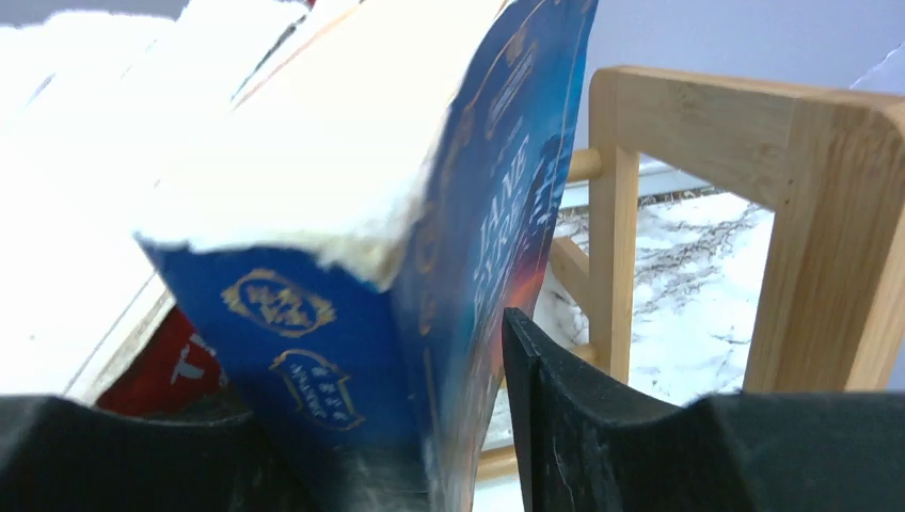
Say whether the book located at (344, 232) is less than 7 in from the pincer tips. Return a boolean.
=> true
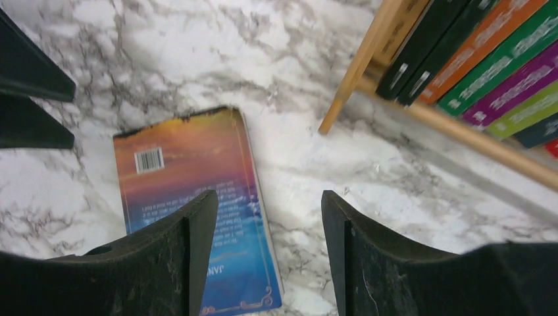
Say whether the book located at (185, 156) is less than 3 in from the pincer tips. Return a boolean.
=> false
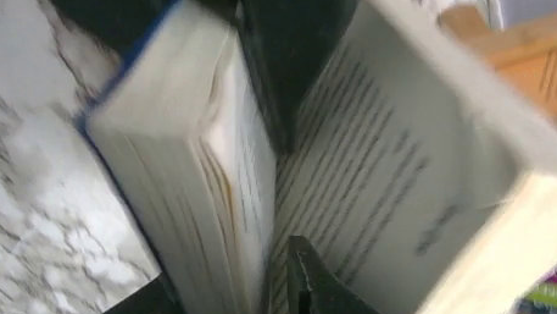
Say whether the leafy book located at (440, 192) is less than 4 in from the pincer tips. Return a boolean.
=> true
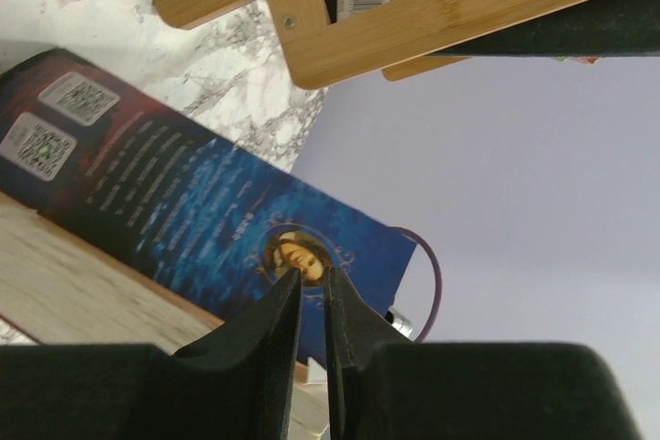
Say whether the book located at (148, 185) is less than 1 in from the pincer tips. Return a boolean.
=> false
